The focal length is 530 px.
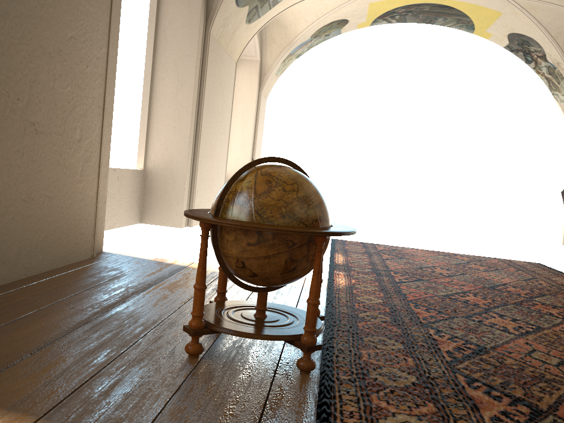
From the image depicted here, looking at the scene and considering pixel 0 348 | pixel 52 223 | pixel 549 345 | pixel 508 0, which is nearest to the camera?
pixel 0 348

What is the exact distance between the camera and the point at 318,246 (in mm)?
3531

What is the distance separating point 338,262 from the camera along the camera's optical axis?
8584mm

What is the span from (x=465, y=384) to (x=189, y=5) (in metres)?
9.64

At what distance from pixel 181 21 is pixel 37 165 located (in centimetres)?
656

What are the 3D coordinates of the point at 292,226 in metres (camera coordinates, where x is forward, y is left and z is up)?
(3.55, -0.07, -0.10)

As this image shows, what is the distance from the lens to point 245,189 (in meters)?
3.63

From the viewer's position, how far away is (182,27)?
36.1 ft

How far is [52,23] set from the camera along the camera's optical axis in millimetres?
5447

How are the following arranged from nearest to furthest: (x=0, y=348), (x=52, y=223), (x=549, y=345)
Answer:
(x=0, y=348) → (x=549, y=345) → (x=52, y=223)

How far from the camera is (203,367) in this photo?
3.48 metres

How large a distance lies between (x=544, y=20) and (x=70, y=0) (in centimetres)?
1528

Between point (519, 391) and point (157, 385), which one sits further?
point (519, 391)

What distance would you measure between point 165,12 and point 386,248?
6.72 m

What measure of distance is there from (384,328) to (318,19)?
48.5ft

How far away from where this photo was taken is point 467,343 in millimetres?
4650

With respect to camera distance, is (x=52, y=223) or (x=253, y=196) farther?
(x=52, y=223)

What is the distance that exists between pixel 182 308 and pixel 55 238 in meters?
2.01

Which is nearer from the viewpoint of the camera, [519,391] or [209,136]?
[519,391]

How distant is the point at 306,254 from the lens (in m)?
3.65

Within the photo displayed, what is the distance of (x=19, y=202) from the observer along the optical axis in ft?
17.0

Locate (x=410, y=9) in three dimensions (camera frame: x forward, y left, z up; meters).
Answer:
(18.59, -4.42, 6.93)

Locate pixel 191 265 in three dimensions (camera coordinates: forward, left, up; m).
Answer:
(7.11, 1.21, -0.72)
